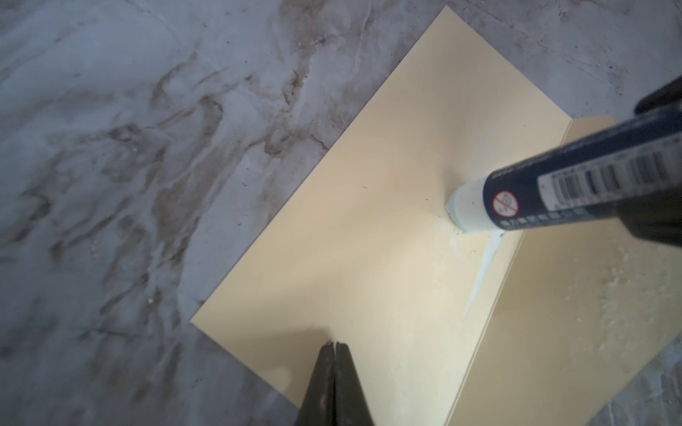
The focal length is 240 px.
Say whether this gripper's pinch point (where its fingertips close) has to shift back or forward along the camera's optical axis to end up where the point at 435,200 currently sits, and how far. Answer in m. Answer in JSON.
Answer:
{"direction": "forward", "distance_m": 0.030}

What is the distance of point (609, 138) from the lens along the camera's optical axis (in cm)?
6.4

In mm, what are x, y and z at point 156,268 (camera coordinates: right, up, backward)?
(-70, -16, -93)

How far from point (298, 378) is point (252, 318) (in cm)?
2.9

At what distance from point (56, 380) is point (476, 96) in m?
0.229

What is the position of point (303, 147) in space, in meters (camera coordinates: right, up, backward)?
(-0.016, 0.035, -0.116)

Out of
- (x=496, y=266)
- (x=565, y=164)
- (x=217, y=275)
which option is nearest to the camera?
(x=565, y=164)

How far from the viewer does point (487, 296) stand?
0.117m

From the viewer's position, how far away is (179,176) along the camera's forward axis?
0.102 metres

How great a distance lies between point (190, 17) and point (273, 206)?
0.327ft

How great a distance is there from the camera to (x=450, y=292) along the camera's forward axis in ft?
0.377

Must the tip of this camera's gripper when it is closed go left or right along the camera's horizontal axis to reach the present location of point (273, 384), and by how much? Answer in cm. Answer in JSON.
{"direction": "left", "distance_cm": 2.4}

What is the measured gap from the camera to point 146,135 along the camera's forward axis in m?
0.103

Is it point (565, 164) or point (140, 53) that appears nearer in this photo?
point (565, 164)

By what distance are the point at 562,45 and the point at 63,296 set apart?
0.316m

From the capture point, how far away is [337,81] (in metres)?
0.129

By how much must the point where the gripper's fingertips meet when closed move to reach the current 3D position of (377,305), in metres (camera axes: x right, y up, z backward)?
(0.019, 0.017, -0.013)

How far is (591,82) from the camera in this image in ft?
0.571

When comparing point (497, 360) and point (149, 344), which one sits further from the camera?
point (497, 360)

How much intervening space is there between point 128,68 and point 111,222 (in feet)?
0.218

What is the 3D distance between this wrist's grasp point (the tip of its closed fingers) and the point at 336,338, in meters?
0.009

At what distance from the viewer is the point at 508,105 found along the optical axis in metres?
0.151

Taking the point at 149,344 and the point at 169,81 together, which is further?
the point at 169,81

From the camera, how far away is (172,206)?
0.099 metres

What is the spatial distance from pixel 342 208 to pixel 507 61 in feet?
0.503

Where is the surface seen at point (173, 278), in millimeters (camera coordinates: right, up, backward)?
(-64, -20, -93)

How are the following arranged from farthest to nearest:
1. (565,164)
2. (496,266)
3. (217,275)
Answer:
1. (496,266)
2. (217,275)
3. (565,164)
